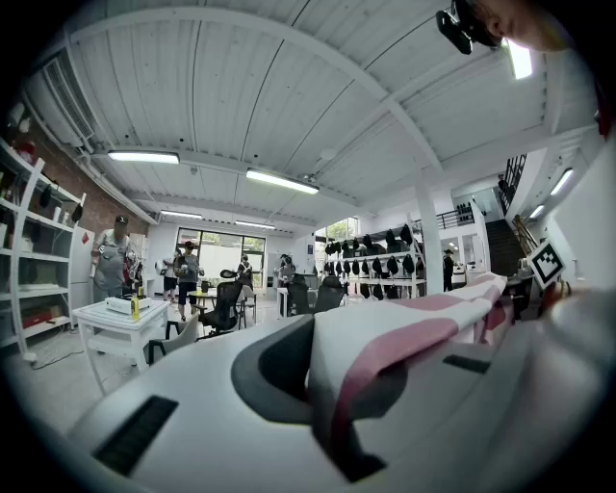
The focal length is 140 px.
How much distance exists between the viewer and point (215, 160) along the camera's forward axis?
180.7cm

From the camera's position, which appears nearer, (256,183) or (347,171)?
(347,171)

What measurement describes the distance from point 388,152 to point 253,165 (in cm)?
214.2

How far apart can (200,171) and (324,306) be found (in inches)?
125.47

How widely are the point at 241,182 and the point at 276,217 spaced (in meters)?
1.740

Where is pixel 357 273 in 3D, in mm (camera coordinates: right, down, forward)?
(840, 534, 2511)

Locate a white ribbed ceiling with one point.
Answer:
[290, 88]

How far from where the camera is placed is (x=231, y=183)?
8.652ft

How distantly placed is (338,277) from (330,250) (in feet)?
3.961

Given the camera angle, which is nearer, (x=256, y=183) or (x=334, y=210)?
(x=256, y=183)

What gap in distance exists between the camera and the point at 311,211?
411.5 cm

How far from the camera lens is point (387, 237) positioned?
81.44 inches

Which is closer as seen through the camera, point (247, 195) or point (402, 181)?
point (402, 181)

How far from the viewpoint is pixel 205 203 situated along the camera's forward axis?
327.9 cm

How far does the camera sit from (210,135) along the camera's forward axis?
1446 mm

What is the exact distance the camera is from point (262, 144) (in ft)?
5.783

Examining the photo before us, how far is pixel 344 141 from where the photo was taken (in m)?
1.666

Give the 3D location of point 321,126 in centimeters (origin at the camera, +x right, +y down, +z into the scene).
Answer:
(13.7, -145.3, 150.0)
